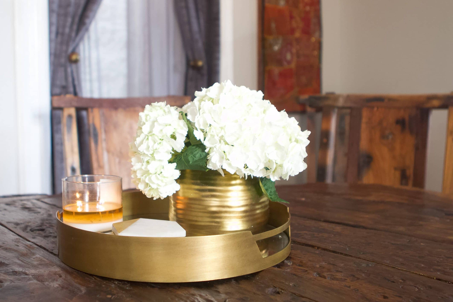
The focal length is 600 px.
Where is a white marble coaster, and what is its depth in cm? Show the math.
Position in the image: (148, 228)
Opposite edges: (112, 227), (185, 230)
Apparent size = √((185 - 112)² + (230 - 227)²) = 73 px
True size ≈ 11.0 cm
Distance = focal length · true size / apparent size = 600 · 11.0 / 73 = 90.4 cm
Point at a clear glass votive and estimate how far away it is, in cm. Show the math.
Position in the image: (92, 202)
Opposite edges: (63, 199), (122, 204)
Apparent size = √((122 - 63)² + (204 - 199)²) = 59 px
True size ≈ 9.7 cm
Distance = focal length · true size / apparent size = 600 · 9.7 / 59 = 98.6 cm
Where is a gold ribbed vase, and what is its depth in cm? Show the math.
Position in the image: (218, 203)
Opposite edges: (170, 199), (268, 207)
Apparent size = √((268 - 170)² + (207 - 199)²) = 98 px
True size ≈ 15.6 cm
Distance = focal length · true size / apparent size = 600 · 15.6 / 98 = 95.5 cm
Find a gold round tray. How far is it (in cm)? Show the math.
Position in the image: (172, 249)
Opposite edges: (58, 249), (290, 247)
Apparent size = √((290 - 58)² + (249 - 247)²) = 232 px
True size ≈ 33.9 cm
Distance = focal length · true size / apparent size = 600 · 33.9 / 232 = 87.7 cm
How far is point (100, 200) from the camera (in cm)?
98.1
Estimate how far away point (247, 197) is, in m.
0.97
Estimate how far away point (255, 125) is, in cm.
92.9
